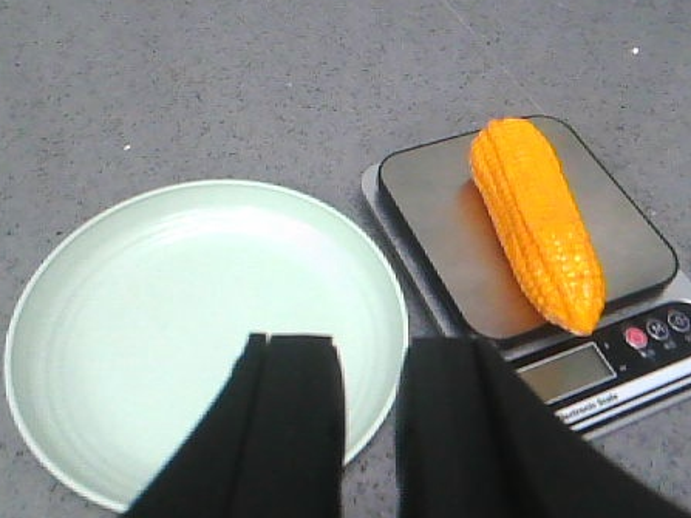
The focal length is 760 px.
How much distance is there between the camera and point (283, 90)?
539 millimetres

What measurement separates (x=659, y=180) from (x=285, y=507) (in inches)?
18.86

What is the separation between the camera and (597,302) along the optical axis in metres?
0.363

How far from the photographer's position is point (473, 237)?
16.70 inches

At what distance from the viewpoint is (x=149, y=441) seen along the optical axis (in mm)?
375

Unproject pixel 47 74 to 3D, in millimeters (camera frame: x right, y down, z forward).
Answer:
(-210, -130, 538)

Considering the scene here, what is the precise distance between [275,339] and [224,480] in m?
0.033

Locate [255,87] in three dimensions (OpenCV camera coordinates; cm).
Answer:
(-6.4, -12.3, 54.0)

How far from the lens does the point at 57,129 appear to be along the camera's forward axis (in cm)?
50.6

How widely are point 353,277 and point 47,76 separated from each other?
27.5 cm

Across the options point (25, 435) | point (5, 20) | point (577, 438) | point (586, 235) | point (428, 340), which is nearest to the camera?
point (577, 438)

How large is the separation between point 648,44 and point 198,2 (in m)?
0.359

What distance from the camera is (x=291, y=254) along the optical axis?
1.451ft

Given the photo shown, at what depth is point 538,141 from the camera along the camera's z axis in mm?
411

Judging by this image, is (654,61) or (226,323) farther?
(654,61)

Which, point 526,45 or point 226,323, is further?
point 526,45

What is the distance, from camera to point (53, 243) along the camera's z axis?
0.449m

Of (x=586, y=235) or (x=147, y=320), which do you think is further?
(x=147, y=320)

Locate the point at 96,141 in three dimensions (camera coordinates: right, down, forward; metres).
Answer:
(-0.163, -0.077, 0.500)

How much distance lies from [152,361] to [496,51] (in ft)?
1.151

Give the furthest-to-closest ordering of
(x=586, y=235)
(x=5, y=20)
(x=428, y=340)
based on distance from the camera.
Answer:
1. (x=5, y=20)
2. (x=586, y=235)
3. (x=428, y=340)

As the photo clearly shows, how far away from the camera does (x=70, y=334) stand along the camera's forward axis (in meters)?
0.406

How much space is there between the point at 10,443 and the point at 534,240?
273 mm
